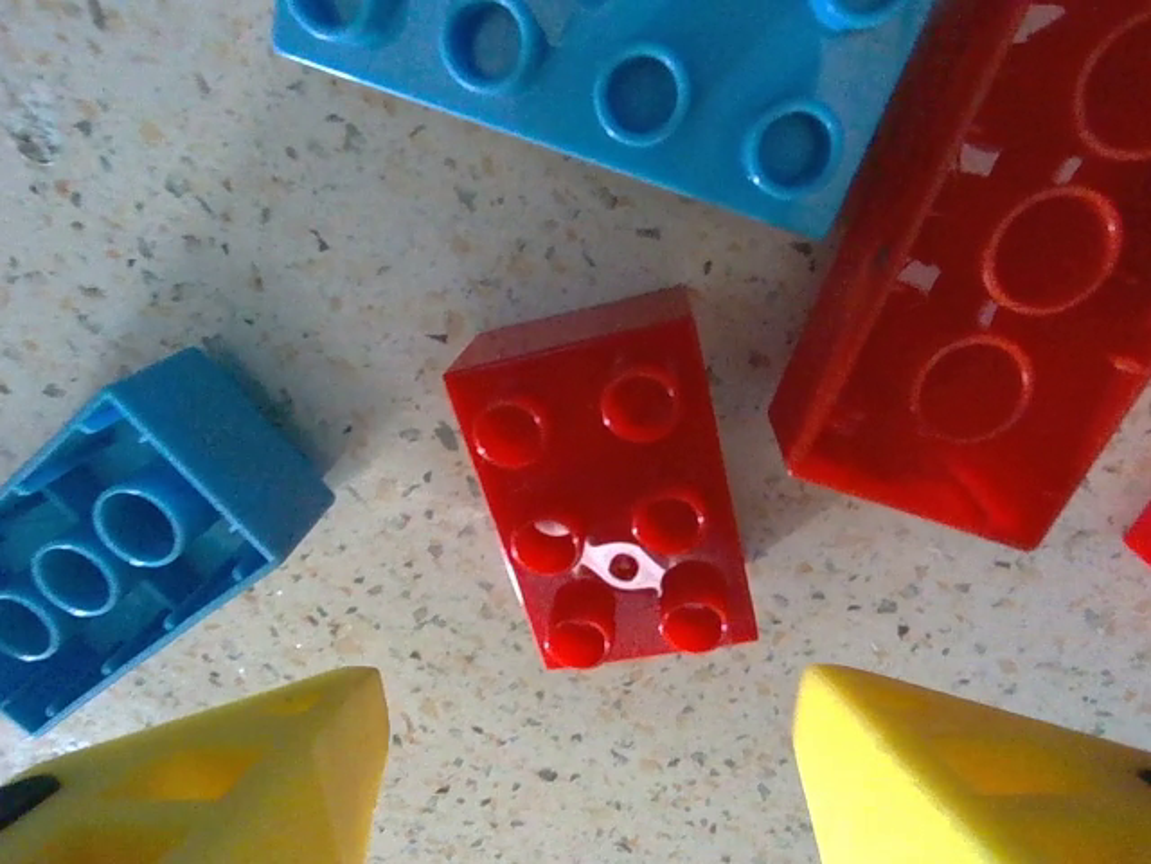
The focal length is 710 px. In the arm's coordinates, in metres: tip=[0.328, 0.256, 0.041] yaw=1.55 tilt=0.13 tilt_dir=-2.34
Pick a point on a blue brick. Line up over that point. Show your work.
Blue brick: pixel (133, 530)
Spot straight below the gripper: (592, 669)
Gap right in the image: about -0.065 m
Gap up in the image: about 0.019 m
Image right, in the arm's axes = (cos(yaw), sin(yaw)) = (cos(1.55), sin(1.55)) = (0.021, 1.000)
Image up, in the arm's axes = (-sin(yaw), cos(yaw)) = (-1.000, 0.021)
Move = gap right * image right + gap up * image up = -0.065 * (0.021, 1.000) + 0.019 * (-1.000, 0.021) = (-0.020, -0.065) m
Goal = tip + move = (0.328, 0.256) + (-0.020, -0.065) = (0.308, 0.191) m
Distance to move = sqrt((-0.020)^2 + (-0.065)^2) = 0.068 m
Lined up to begin with (within 0.02 m)? 0.068 >= 0.02, so no
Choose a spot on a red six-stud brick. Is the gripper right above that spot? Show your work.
Red six-stud brick: pixel (605, 476)
Spot straight below the gripper: (592, 669)
Gap right in the image: about 0.002 m
Gap up in the image: about 0.030 m
Image right, in the arm's axes = (cos(yaw), sin(yaw)) = (cos(1.55), sin(1.55)) = (0.021, 1.000)
Image up, in the arm's axes = (-sin(yaw), cos(yaw)) = (-1.000, 0.021)
Move = gap right * image right + gap up * image up = 0.002 * (0.021, 1.000) + 0.030 * (-1.000, 0.021) = (-0.030, 0.003) m
Goal = tip + move = (0.328, 0.256) + (-0.030, 0.003) = (0.298, 0.259) m
Distance to move = sqrt((-0.030)^2 + 0.003^2) = 0.030 m
Lined up (within 0.02 m)? 0.030 >= 0.02, so no
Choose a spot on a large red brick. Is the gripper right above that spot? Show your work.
Large red brick: pixel (982, 324)
Spot straight below the gripper: (592, 669)
Gap right in the image: about 0.043 m
Gap up in the image: about 0.050 m
Image right, in the arm's axes = (cos(yaw), sin(yaw)) = (cos(1.55), sin(1.55)) = (0.021, 1.000)
Image up, in the arm's axes = (-sin(yaw), cos(yaw)) = (-1.000, 0.021)
Move = gap right * image right + gap up * image up = 0.043 * (0.021, 1.000) + 0.050 * (-1.000, 0.021) = (-0.049, 0.044) m
Goal = tip + move = (0.328, 0.256) + (-0.049, 0.044) = (0.279, 0.300) m
Distance to move = sqrt((-0.049)^2 + 0.044^2) = 0.066 m
Lined up (within 0.02 m)? 0.066 >= 0.02, so no
